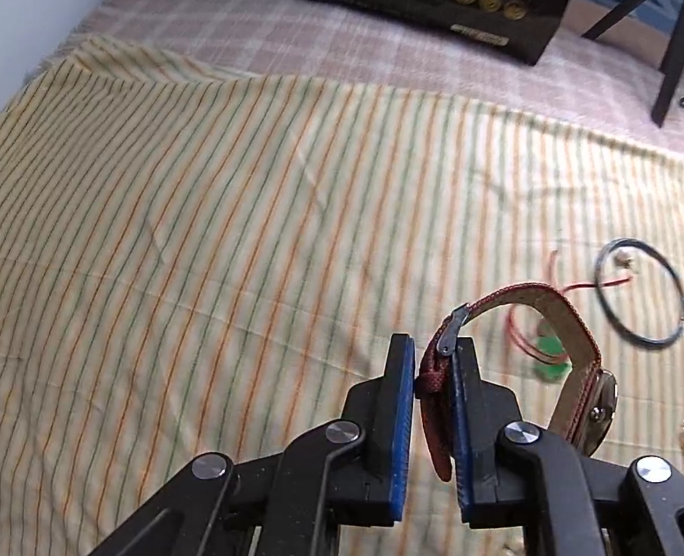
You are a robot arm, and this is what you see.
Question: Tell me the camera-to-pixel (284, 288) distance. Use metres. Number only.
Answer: 0.198

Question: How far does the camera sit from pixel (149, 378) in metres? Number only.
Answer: 0.175

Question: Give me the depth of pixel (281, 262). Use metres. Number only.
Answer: 0.204

